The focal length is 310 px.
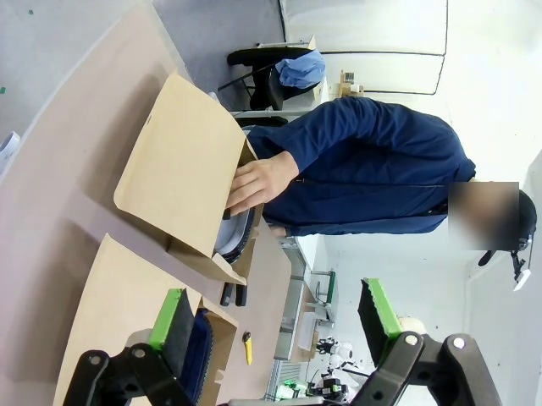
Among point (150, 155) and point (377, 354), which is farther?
point (150, 155)

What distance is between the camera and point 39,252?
0.871 ft

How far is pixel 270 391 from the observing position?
1.931m

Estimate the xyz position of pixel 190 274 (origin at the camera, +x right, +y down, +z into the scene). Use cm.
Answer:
(-15.5, 12.8, 56.6)

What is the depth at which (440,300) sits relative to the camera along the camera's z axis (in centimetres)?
343.1

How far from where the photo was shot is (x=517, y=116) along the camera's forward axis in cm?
282.1

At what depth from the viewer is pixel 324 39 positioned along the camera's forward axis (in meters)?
3.186

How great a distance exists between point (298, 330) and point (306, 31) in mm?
3140

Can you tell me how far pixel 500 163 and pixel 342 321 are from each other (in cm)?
302.2

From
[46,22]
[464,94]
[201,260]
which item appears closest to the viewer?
[201,260]

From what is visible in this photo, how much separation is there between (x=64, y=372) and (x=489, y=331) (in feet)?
13.444

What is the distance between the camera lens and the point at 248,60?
2.078 metres

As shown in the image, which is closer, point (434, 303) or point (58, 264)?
point (58, 264)

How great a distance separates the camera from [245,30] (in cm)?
230.8

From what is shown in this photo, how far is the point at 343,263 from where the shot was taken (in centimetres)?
404.8

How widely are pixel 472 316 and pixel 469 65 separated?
312.2 centimetres

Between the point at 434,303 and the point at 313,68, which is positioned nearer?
the point at 313,68

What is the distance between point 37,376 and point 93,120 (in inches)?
12.65

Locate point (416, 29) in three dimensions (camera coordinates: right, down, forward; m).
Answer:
(1.609, -1.977, 2.731)

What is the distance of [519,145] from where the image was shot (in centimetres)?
307.1

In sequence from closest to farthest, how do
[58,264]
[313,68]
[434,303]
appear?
[58,264] → [313,68] → [434,303]

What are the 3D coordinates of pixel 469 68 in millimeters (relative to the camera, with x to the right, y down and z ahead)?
(2268, -1584, 2734)

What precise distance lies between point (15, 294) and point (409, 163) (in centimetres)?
84.6
